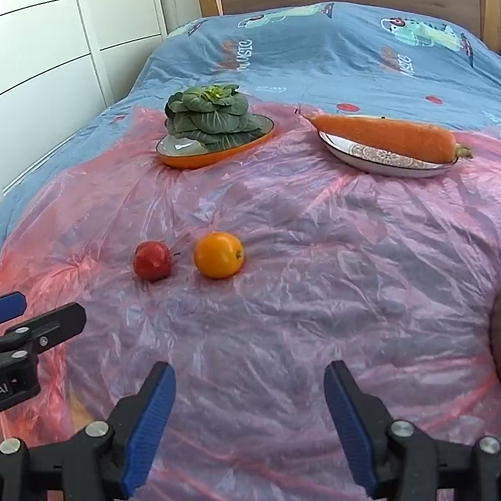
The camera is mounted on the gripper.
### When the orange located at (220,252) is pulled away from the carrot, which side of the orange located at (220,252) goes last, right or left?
right

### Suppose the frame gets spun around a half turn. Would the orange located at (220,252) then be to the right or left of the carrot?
right

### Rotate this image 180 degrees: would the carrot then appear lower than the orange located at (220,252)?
yes

